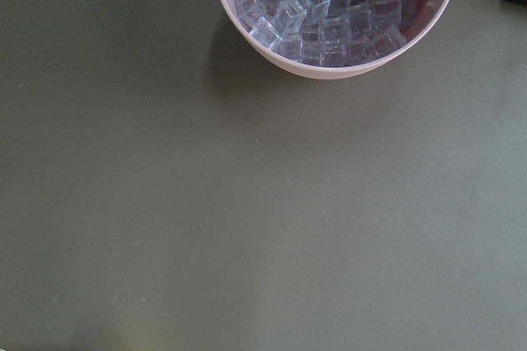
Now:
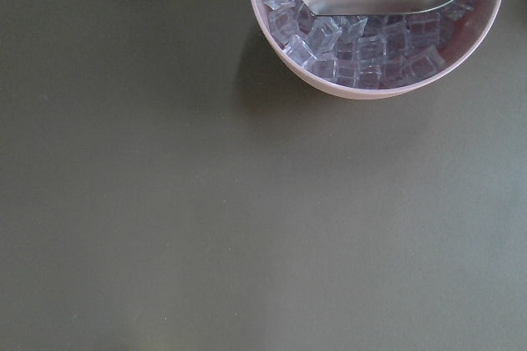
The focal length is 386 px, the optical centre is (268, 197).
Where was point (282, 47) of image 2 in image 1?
[249, 29]
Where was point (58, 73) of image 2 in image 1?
[31, 61]
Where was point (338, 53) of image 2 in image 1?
[304, 34]
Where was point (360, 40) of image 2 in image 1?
[325, 21]
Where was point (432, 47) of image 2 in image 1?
[393, 26]
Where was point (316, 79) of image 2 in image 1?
[283, 60]
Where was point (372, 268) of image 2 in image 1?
[343, 245]
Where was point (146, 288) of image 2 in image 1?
[124, 270]
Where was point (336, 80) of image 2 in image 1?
[302, 61]
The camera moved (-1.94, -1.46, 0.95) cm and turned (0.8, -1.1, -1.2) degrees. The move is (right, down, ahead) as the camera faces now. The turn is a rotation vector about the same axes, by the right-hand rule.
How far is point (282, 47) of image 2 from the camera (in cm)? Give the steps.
In image 1: (249, 29)
Lens distortion: small
Corrected for the turn = (249, 29) rotated by (-0.8, 1.1, 1.2) degrees = (260, 35)
Parallax in x = 260 - 282 = -22 px
Pixels from centre = 260 - 268 = -8 px
Depth = (focal length · move right - pixels from centre · move ahead) / parallax = (386 · (-1.94) - (-8) · 0.95) / (-22) = (-748.84 - (-7.6)) / (-22) = -741.24 / (-22) = 33.7 cm
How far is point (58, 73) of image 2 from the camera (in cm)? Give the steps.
In image 1: (31, 61)
Lens distortion: small
Corrected for the turn = (31, 61) rotated by (-0.8, 1.1, 1.2) degrees = (45, 64)
Parallax in x = 45 - 58 = -13 px
Pixels from centre = 45 - 268 = -223 px
Depth = (focal length · move right - pixels from centre · move ahead) / parallax = (386 · (-1.94) - (-223) · 0.95) / (-13) = (-748.84 - (-211.85)) / (-13) = -536.99 / (-13) = 41.3 cm
